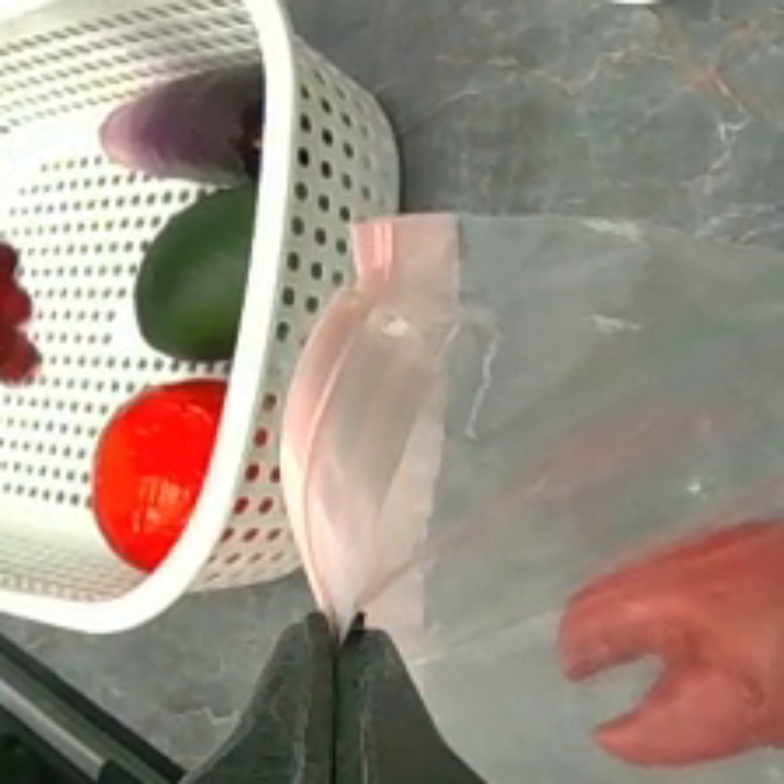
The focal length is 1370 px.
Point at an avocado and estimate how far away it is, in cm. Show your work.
Location: (190, 295)
Opposite edges: (181, 357), (201, 197)
Size in the image = √((201 − 181)² + (357 − 197)²) = 161 px
True size ≈ 5.9 cm
Depth = focal length × true size ÷ size in the image = 1370 × 5.9 ÷ 161 = 50.2 cm
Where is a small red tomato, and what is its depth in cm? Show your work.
Location: (159, 446)
Opposite edges: (119, 558), (178, 382)
Size in the image = √((178 − 119)² + (558 − 382)²) = 186 px
True size ≈ 6.8 cm
Depth = focal length × true size ÷ size in the image = 1370 × 6.8 ÷ 186 = 50.1 cm
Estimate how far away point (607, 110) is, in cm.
44.9
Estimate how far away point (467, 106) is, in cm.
49.3
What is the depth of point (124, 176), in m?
0.628
